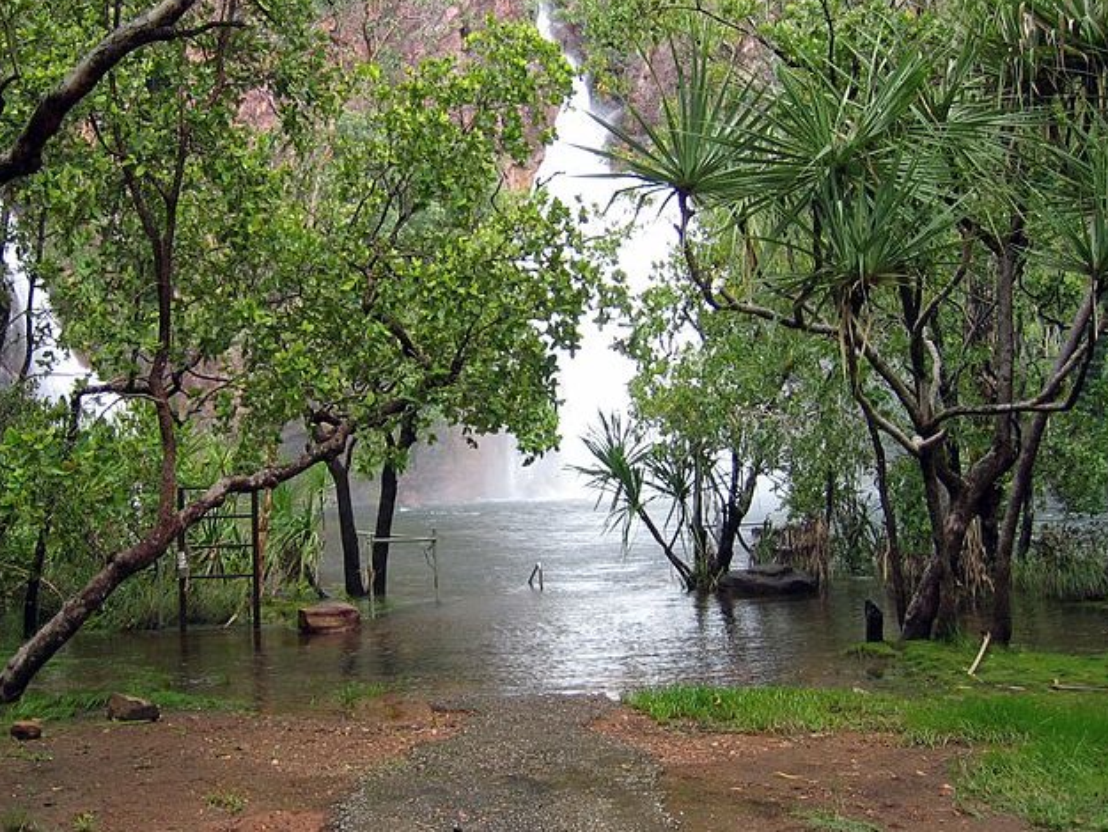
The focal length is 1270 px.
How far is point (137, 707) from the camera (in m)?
9.359
